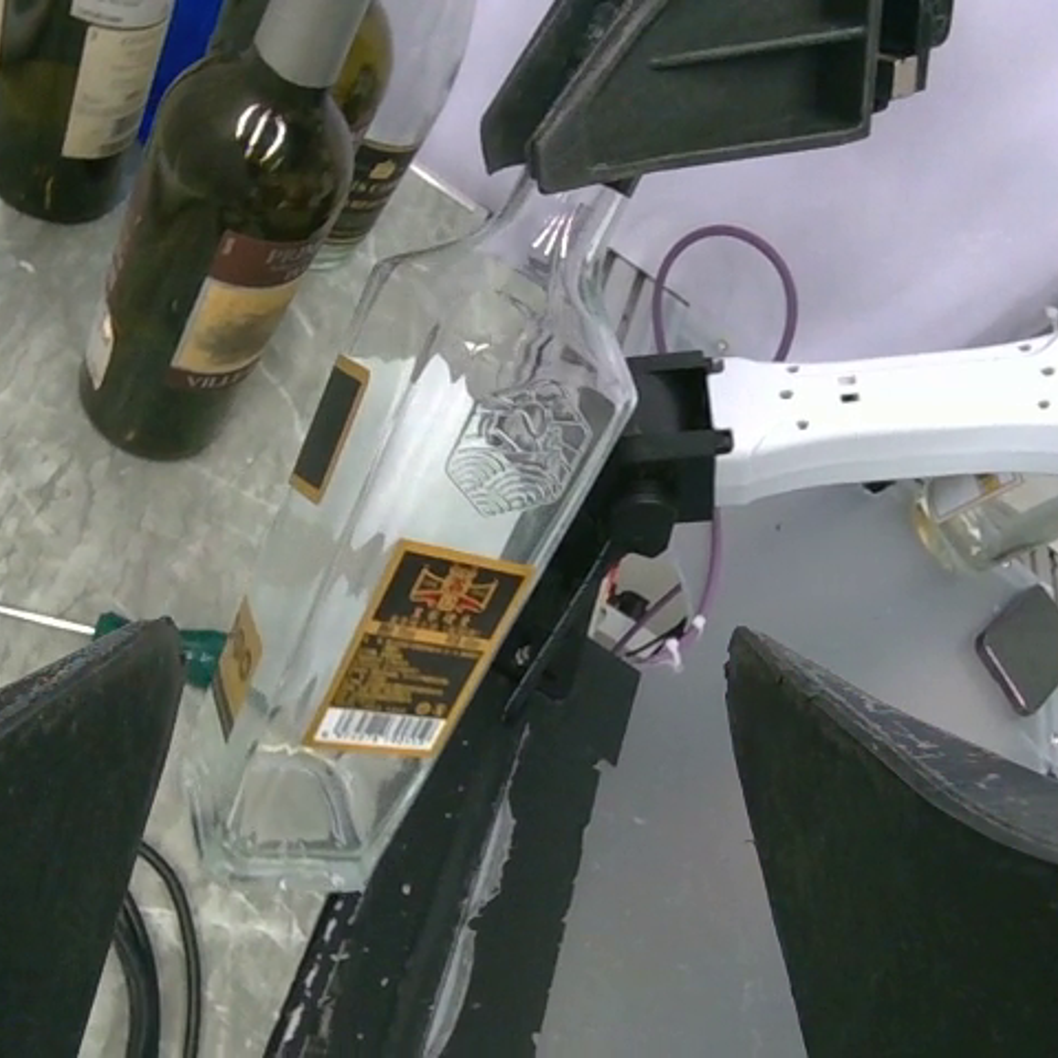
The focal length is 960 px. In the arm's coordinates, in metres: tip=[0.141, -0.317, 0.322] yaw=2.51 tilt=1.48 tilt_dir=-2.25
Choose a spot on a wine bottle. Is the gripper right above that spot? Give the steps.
Wine bottle: pixel (474, 406)
Spot straight below the gripper: (99, 949)
Gap right in the picture: about 0.023 m
Gap up in the picture: about 0.089 m
Picture right, in the arm's axes = (cos(yaw), sin(yaw)) = (cos(2.51), sin(2.51)) = (-0.807, 0.590)
Picture up, in the arm's axes = (-sin(yaw), cos(yaw)) = (-0.590, -0.807)
Move = gap right * picture right + gap up * picture up = 0.023 * (-0.807, 0.590) + 0.089 * (-0.590, -0.807) = (-0.071, -0.058) m
New position = tip + move = (0.141, -0.317) + (-0.071, -0.058) = (0.070, -0.375) m
Length of the move = sqrt((-0.071)^2 + (-0.058)^2) = 0.092 m
Lined up (within 0.02 m)? 0.092 >= 0.02, so no
